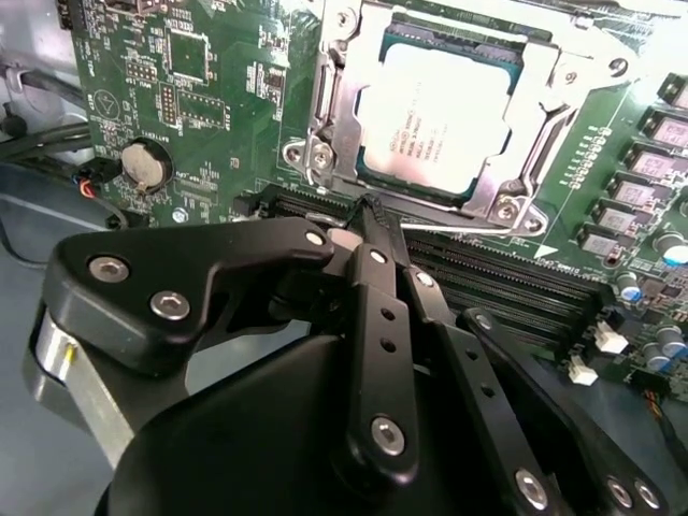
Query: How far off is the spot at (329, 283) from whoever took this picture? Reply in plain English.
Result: The camera is separated from the spot at (329, 283) by 5in.
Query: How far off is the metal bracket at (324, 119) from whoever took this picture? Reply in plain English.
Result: The camera is separated from the metal bracket at (324, 119) by 6in.
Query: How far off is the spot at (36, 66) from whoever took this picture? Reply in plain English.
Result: The camera is separated from the spot at (36, 66) by 8in.
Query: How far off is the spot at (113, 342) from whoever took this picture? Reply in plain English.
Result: The camera is separated from the spot at (113, 342) by 3in.
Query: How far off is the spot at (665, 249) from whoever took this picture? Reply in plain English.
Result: The camera is separated from the spot at (665, 249) by 6in.
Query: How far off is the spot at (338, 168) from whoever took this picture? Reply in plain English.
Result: The camera is separated from the spot at (338, 168) by 6in.
